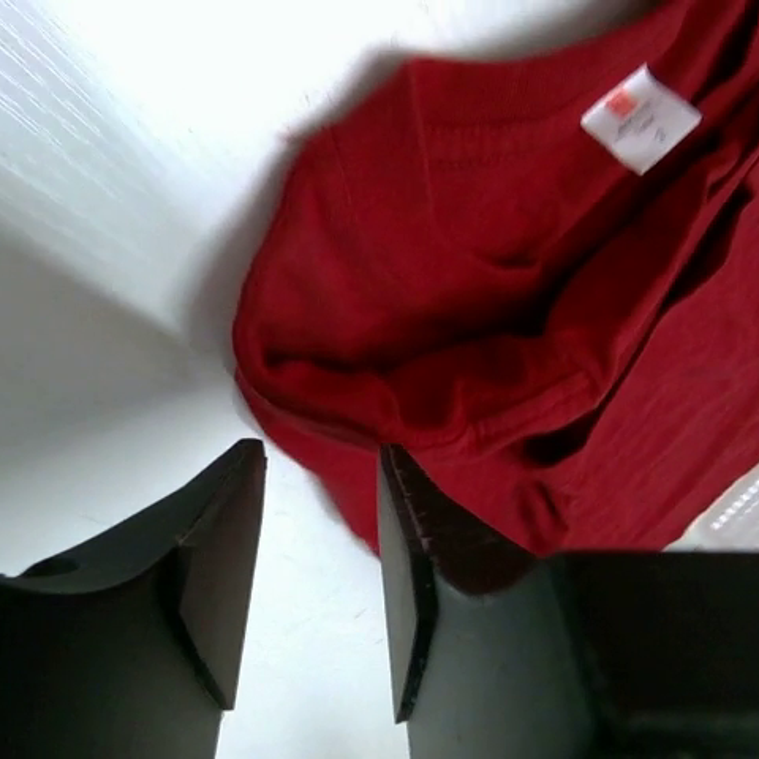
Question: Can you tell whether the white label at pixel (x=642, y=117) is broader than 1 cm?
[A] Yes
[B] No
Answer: [A] Yes

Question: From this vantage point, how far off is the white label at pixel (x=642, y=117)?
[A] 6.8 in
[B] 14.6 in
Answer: [A] 6.8 in

